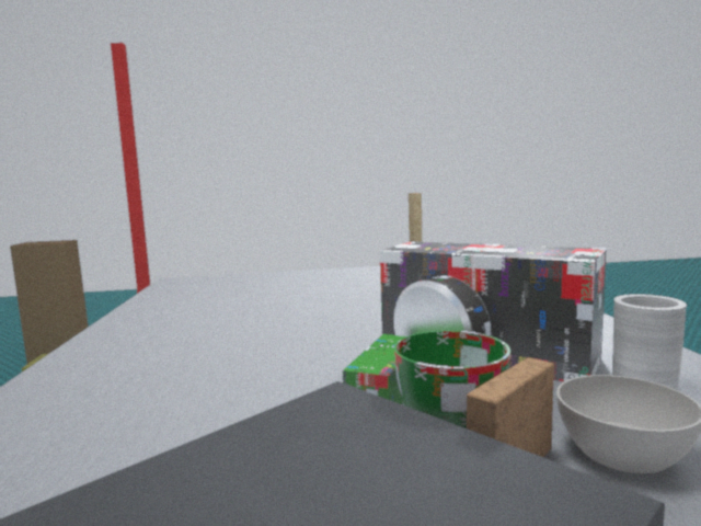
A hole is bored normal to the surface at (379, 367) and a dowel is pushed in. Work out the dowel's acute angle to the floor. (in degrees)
89
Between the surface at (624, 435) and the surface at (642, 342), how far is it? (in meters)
0.132
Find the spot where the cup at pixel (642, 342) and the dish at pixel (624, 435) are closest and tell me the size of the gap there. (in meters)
0.054
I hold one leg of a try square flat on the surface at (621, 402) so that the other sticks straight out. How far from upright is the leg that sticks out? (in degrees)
67
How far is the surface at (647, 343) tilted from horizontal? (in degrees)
89
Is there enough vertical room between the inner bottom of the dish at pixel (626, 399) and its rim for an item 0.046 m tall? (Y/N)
N
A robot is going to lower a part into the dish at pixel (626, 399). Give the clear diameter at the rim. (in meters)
0.076
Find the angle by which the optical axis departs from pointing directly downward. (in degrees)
81
